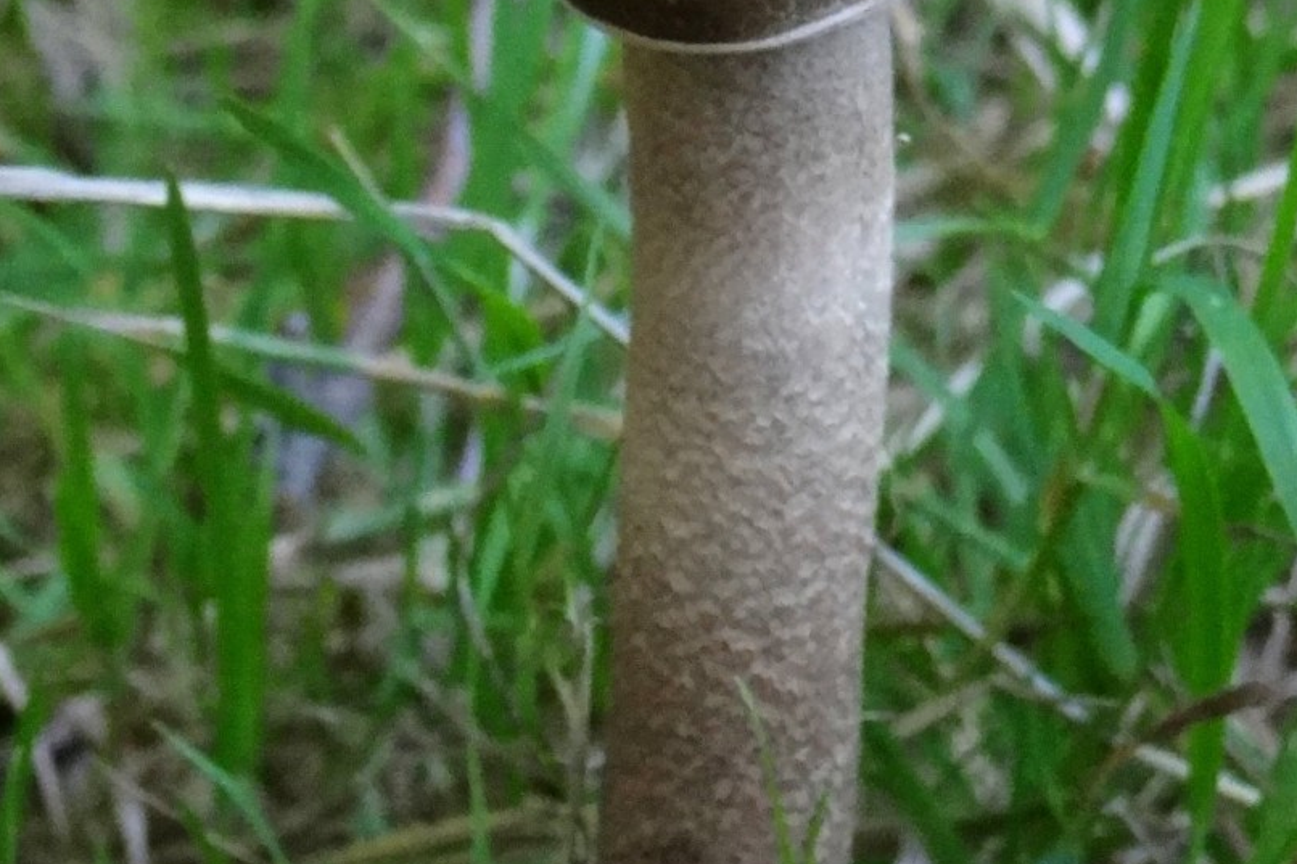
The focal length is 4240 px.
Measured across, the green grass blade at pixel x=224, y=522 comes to 0.5 centimeters.
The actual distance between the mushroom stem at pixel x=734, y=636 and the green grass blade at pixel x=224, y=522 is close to 4.4 centimeters.
